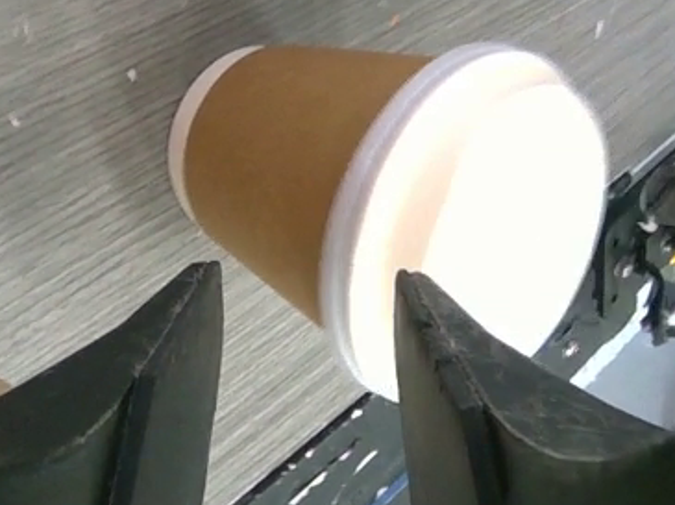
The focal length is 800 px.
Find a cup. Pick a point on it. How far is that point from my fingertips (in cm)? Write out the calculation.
Where the fingertips would meet: at (304, 278), depth ≈ 14.9 cm
Cup: at (368, 163), depth ≈ 16.4 cm
Forward = object depth - fingertip depth = 16.4 - 14.9 = 1.5 cm
Right of the fingertips ≈ 1.3 cm
Down from the fingertips ≈ -2.2 cm
Straight-line distance = √(forward² + right² + down²) = √(1.5² + 1.3² + (-2.2)²) = 3.0 cm
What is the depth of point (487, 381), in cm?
8.8
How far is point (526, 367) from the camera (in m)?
0.094
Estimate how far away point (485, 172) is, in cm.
17.1
